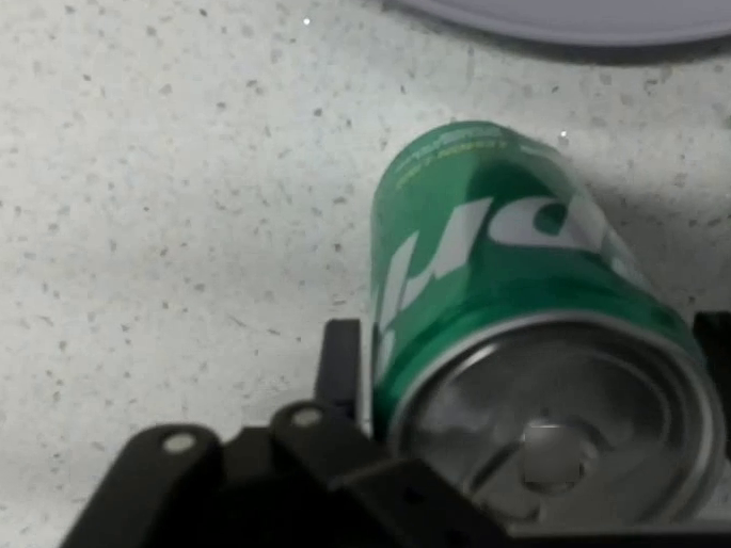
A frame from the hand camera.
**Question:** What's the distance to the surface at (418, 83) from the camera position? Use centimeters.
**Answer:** 20.1

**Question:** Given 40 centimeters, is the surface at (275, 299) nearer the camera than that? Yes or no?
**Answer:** Yes

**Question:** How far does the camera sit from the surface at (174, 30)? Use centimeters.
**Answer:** 19.5

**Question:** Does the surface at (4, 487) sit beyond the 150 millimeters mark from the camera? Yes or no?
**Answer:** Yes

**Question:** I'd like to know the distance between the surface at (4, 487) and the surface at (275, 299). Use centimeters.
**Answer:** 11.3

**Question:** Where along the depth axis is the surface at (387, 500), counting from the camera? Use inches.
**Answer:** 3.6

